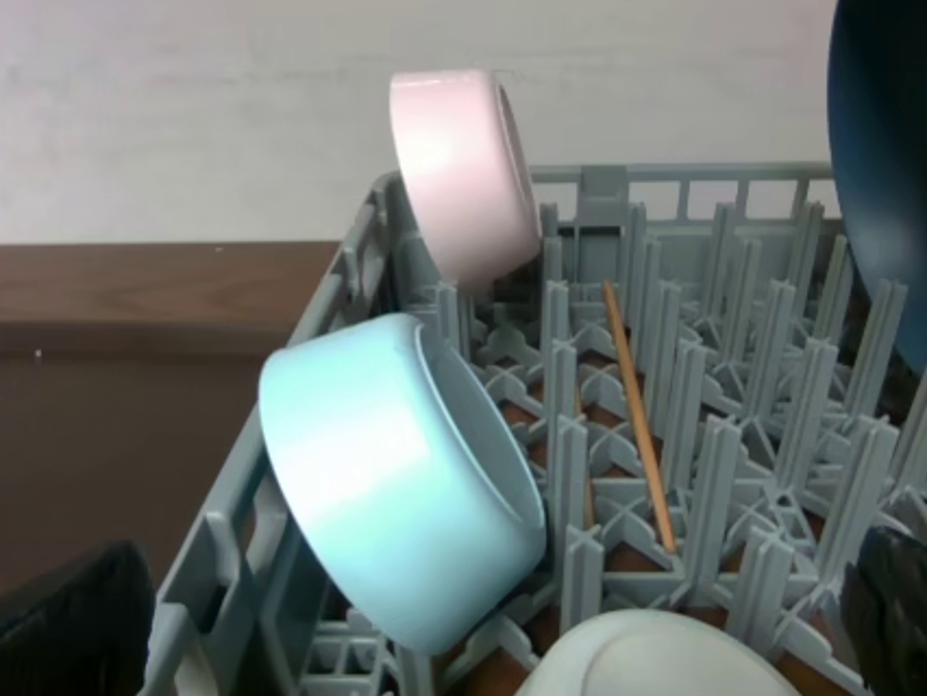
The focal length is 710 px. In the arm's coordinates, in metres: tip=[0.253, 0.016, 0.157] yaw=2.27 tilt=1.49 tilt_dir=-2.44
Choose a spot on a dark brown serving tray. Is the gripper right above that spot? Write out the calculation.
Dark brown serving tray: at (22, 440)
Going straight down, the gripper lands: below the picture
Gap right in the picture ~ -0.270 m
Gap up in the picture ~ 0.245 m
Picture right, in the arm's axes = (cos(yaw), sin(yaw)) = (cos(2.27), sin(2.27)) = (-0.644, 0.765)
Picture up, in the arm's axes = (-sin(yaw), cos(yaw)) = (-0.765, -0.644)
Move = gap right * picture right + gap up * picture up = -0.270 * (-0.644, 0.765) + 0.245 * (-0.765, -0.644) = (-0.014, -0.364) m
Target = tip + move = (0.253, 0.016) + (-0.014, -0.364) = (0.239, -0.348) m
Length of the move = sqrt((-0.014)**2 + (-0.364)**2) = 0.364 m
Lined up (within 0.02 m)? 0.364 >= 0.02, so no
